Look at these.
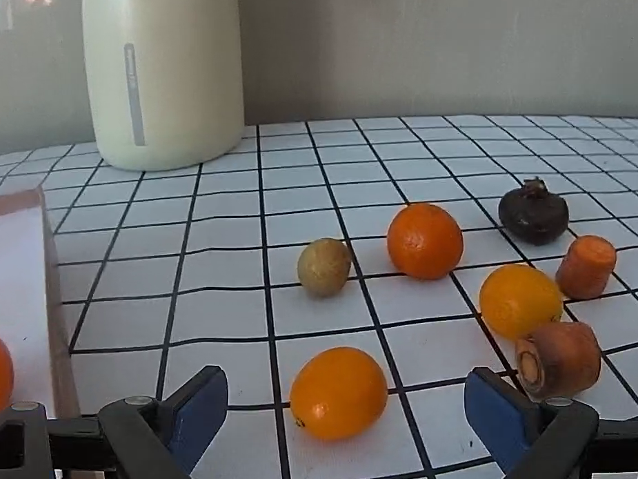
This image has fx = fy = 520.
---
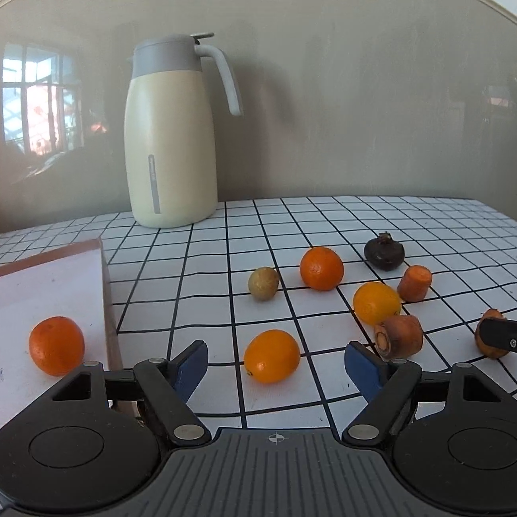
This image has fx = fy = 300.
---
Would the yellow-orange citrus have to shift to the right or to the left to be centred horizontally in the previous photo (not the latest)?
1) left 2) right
1)
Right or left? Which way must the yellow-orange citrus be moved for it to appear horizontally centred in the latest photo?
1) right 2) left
2)
